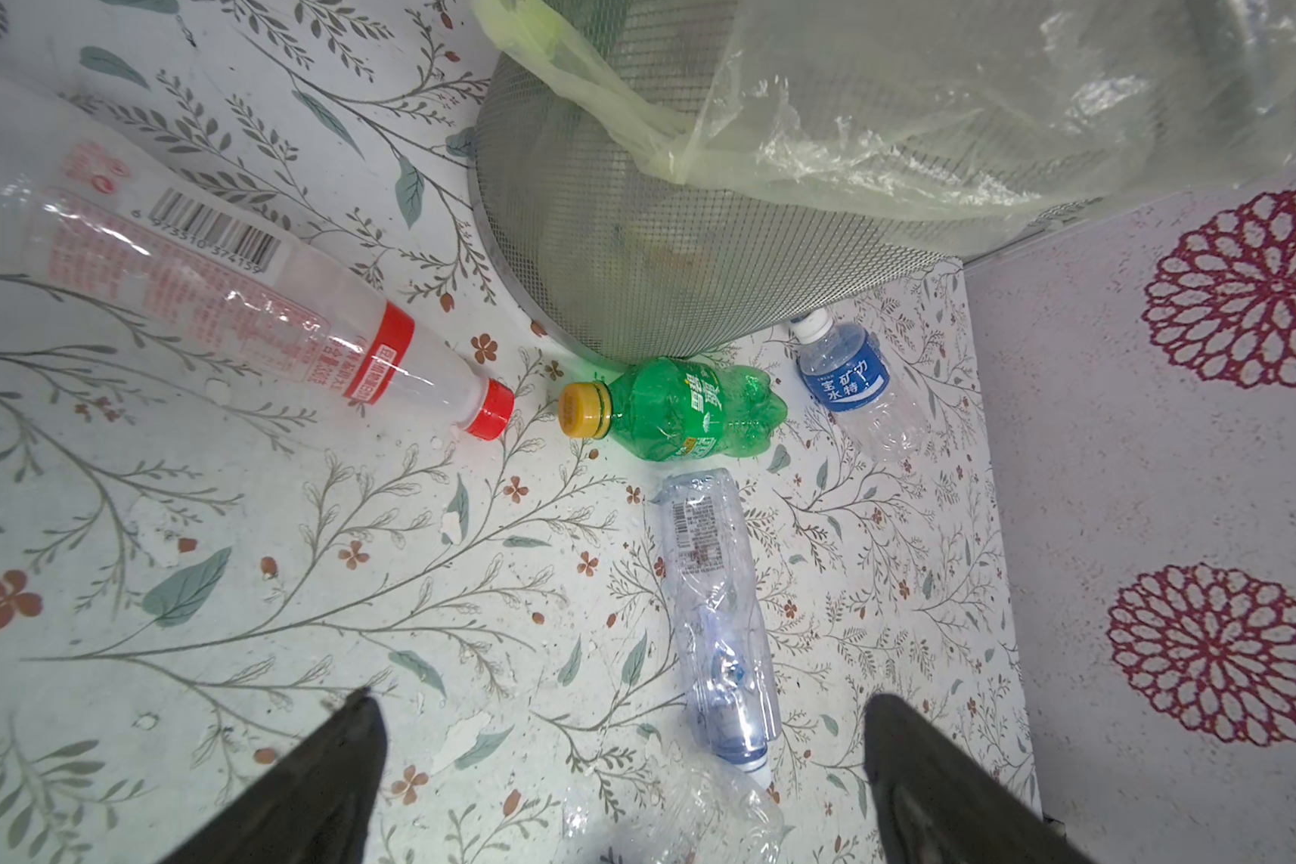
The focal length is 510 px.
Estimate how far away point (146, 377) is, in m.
0.209
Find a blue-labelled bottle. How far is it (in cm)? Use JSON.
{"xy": [850, 379], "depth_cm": 43.3}
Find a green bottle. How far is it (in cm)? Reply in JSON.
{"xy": [688, 412], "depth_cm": 30.1}
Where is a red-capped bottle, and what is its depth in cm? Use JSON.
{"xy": [206, 291], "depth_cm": 17.8}
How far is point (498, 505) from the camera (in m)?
0.282
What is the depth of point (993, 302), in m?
0.760
